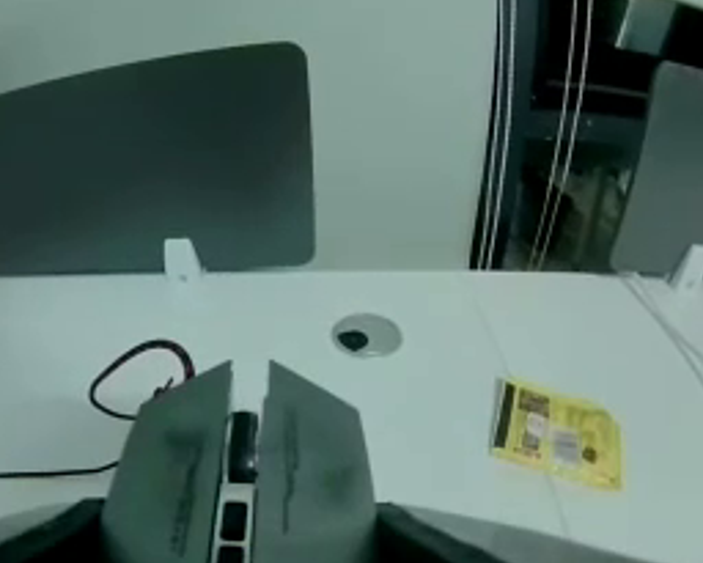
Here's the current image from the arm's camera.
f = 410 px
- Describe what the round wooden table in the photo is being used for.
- The table isn't round or wooden-looking; it is a white surface with a straight back edge, holding a cable and a flat packet.
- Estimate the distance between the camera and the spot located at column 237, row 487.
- approximately 9.5 cm
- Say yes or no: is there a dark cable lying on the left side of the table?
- Yes, there is.
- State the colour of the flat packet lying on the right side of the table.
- Yellow
